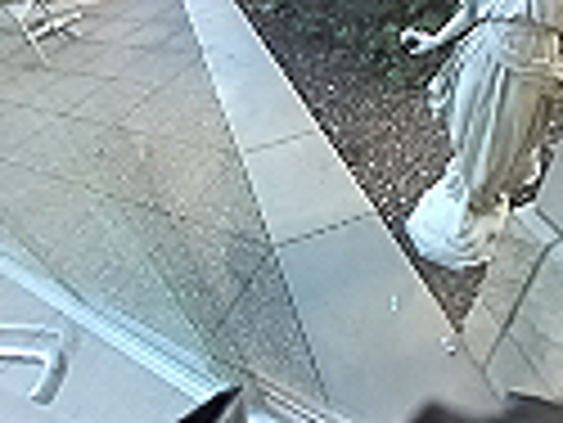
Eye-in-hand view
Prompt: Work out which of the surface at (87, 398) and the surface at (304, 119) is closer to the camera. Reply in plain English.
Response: The surface at (87, 398), I think.

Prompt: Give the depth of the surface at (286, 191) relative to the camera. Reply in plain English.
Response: Depth: 1.59 m.

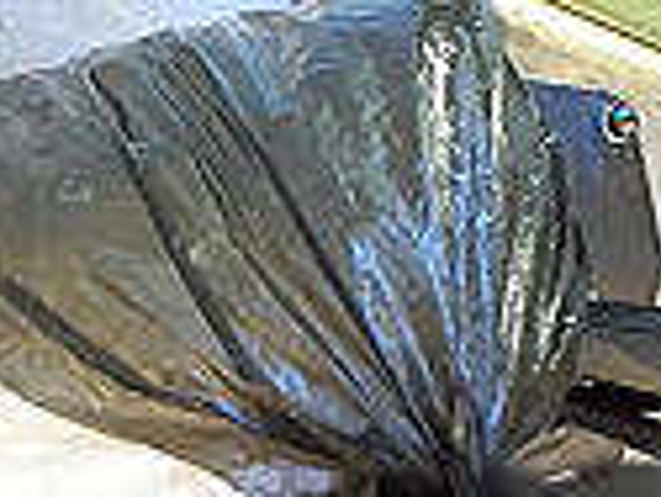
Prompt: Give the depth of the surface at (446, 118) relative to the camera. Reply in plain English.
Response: Depth: 0.14 m.

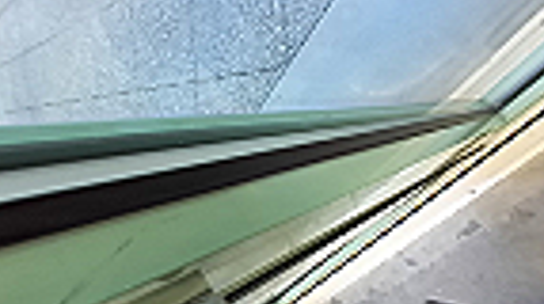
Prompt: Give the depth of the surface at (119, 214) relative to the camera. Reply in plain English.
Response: Depth: 0.15 m.

